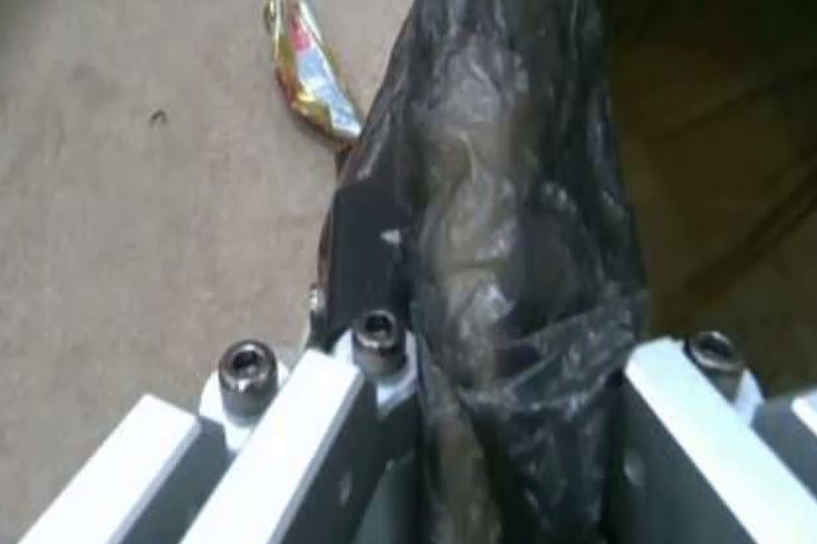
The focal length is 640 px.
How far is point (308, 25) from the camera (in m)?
0.64
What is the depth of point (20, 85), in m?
0.66
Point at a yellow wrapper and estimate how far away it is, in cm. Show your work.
Pixel: (307, 71)
Edges: (278, 84), (334, 58)
Apparent size = sqrt((334 - 278)^2 + (84 - 58)^2) = 62 px
True size ≈ 6.0 cm
Distance from the camera = focal length * true size / apparent size = 640 * 6.0 / 62 = 61.9 cm
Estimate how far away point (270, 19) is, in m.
0.64
